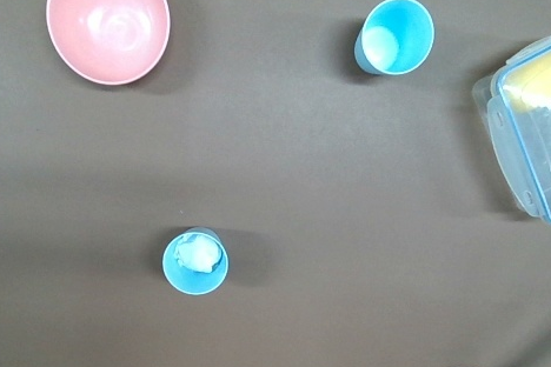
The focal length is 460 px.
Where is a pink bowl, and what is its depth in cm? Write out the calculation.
Location: (107, 12)
Opposite edges: (47, 25), (168, 25)
Span in the image = 168 - 47 = 121 px
Physical span ≈ 13.2 cm
Distance from the camera = focal length * physical span / span in the image = 460 * 13.2 / 121 = 50.2 cm
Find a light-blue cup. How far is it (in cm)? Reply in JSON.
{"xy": [396, 39], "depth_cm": 54.8}
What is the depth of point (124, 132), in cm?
57.4
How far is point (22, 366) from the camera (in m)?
0.649
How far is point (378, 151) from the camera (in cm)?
58.4
